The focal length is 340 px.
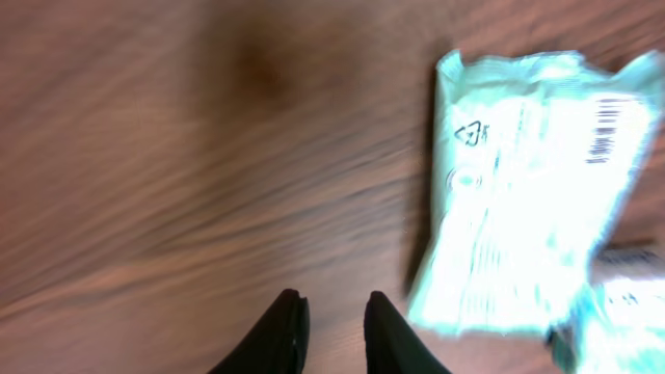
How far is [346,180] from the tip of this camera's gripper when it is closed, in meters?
0.071

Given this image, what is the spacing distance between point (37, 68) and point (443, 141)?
0.161 metres

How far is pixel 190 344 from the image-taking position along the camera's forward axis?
0.649ft

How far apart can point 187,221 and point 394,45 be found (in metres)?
0.122

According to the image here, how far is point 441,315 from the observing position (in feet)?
0.559

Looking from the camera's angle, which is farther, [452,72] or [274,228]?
[274,228]

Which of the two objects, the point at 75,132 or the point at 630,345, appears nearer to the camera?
the point at 75,132

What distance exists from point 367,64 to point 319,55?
0.019 metres

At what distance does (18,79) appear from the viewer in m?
0.131

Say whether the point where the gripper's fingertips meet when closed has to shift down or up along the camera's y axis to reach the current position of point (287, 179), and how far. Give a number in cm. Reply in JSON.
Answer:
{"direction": "up", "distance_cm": 3.8}

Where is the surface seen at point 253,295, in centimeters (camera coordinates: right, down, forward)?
(-4.4, 5.9, 18.3)

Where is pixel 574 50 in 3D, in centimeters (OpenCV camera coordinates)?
(9.7, -5.6, 13.5)

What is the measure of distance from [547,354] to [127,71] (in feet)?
0.921

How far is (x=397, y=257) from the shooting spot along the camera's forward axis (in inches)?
6.94

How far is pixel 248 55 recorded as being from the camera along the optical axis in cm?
13.1

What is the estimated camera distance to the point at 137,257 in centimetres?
17.0

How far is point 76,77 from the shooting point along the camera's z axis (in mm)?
131

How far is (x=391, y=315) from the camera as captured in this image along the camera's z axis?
7.6cm

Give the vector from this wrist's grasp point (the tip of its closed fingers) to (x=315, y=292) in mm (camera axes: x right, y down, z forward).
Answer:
(-9, 23, 89)

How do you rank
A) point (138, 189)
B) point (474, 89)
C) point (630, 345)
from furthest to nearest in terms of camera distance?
point (630, 345), point (138, 189), point (474, 89)

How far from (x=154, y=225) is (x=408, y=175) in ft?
0.405

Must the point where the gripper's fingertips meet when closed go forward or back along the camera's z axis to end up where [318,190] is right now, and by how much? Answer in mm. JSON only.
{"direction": "forward", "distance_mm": 62}

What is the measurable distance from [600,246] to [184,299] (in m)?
0.225

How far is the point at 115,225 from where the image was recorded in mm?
161

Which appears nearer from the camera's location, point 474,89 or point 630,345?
point 474,89

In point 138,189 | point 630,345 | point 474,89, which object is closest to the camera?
point 474,89

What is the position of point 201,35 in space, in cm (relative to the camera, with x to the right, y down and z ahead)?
(-5.0, -5.7, 12.7)
